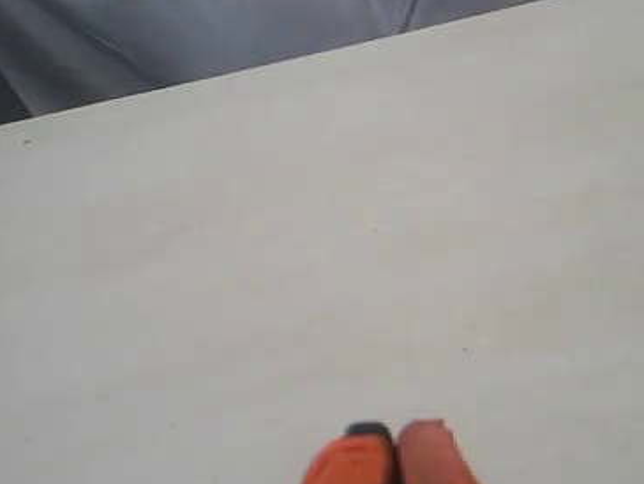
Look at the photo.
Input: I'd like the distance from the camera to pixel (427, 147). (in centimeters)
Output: 52.1 cm
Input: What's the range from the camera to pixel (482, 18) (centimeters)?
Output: 66.5 cm
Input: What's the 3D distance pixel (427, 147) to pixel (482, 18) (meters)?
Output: 0.194 m
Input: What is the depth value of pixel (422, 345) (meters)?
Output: 0.379 m
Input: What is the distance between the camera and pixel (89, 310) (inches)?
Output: 18.1 in
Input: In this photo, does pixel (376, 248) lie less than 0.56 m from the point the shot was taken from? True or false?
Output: True
